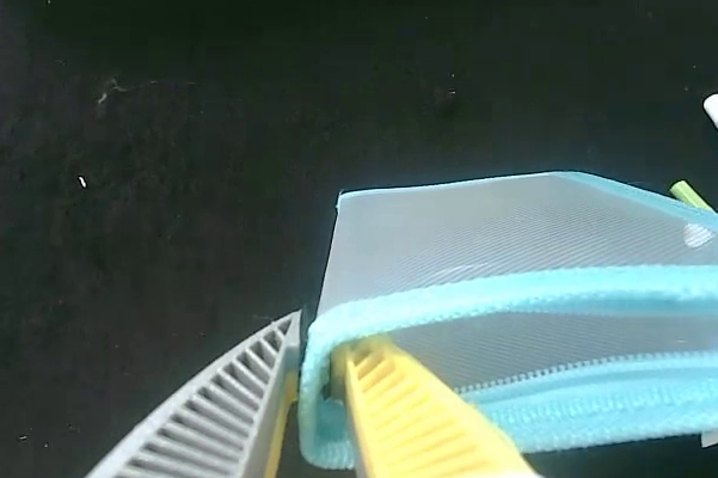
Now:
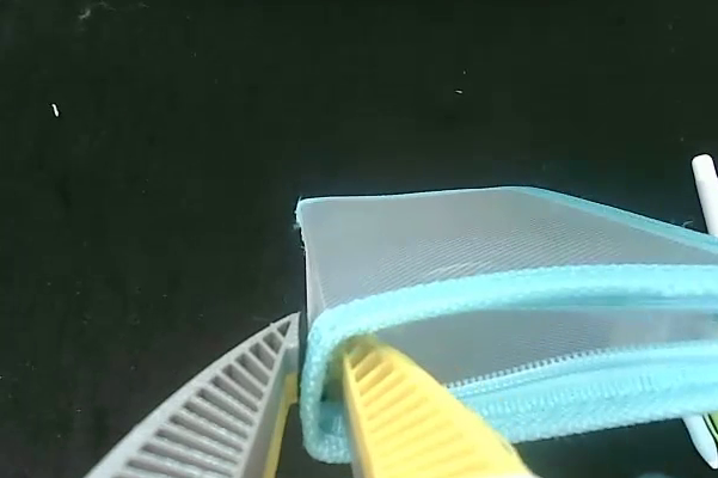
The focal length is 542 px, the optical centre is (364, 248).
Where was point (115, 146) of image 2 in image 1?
[140, 204]
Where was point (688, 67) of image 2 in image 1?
[673, 21]
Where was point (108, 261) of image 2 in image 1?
[144, 311]
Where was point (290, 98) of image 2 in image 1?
[295, 129]
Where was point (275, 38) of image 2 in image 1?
[272, 82]
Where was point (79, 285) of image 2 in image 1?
[119, 339]
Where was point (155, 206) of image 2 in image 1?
[183, 250]
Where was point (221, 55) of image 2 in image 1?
[226, 106]
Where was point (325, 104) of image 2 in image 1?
[328, 128]
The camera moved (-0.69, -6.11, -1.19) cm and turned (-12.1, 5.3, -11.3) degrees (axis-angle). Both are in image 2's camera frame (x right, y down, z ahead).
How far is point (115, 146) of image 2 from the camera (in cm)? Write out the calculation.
In image 1: (140, 204)
Lens distortion: small
Without the rotation = (140, 204) rotated by (12.1, -5.3, 11.3) degrees = (92, 27)
Disparity in y = 27 − 146 = -119 px
Pixels from centre = 27 − 248 = -221 px
Depth = (focal length × move down − pixels from centre × move ahead) ÷ disparity = (542 × (-6.11) − (-221) × (-1.19)) ÷ (-119) = (-3311.62 − 262.99) ÷ (-119) = -3574.61 ÷ (-119) = 30.0 cm
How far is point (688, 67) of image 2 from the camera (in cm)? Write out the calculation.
In image 1: (673, 21)
Lens distortion: small
Without the rotation = (673, 21) rotated by (12.1, -5.3, 11.3) degrees = (689, -44)
Disparity in y = -44 − 67 = -111 px
Pixels from centre = -44 − 248 = -292 px
Depth = (focal length × move down − pixels from centre × move ahead) ÷ disparity = (542 × (-6.11) − (-292) × (-1.19)) ÷ (-111) = (-3311.62 − 347.48) ÷ (-111) = -3659.1 ÷ (-111) = 33.0 cm
